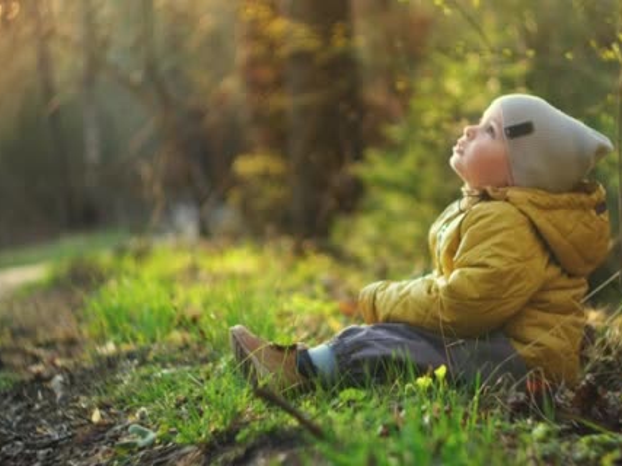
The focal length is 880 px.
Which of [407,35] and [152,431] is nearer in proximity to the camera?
[152,431]

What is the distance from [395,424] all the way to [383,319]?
74 centimetres

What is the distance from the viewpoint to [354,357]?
3110 mm

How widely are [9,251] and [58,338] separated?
15.4 metres

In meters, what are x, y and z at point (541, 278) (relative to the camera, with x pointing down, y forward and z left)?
(0.16, 3.09, -0.82)

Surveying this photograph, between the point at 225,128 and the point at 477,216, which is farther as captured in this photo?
the point at 225,128

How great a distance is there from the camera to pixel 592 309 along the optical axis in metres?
4.54

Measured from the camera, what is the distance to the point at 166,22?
11.6m

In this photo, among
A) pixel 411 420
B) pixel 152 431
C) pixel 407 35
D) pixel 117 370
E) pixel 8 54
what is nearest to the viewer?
pixel 411 420

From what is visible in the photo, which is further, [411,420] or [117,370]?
[117,370]

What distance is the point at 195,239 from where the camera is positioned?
9.84 metres

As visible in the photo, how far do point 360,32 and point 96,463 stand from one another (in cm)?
798

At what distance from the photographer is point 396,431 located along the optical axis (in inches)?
101

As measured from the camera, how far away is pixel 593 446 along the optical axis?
8.24 feet

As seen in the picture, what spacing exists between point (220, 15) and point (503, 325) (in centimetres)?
1221

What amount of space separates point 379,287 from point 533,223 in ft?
2.08

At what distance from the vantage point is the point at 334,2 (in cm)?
801

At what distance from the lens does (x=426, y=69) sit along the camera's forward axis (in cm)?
740

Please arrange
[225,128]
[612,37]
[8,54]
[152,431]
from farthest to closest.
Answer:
1. [225,128]
2. [8,54]
3. [612,37]
4. [152,431]

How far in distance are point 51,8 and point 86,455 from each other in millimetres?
6135

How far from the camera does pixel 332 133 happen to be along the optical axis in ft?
27.1

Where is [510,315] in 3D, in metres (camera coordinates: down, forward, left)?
(0.29, 3.09, -0.71)

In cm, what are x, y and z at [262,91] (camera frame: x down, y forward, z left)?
(-144, 895, 48)
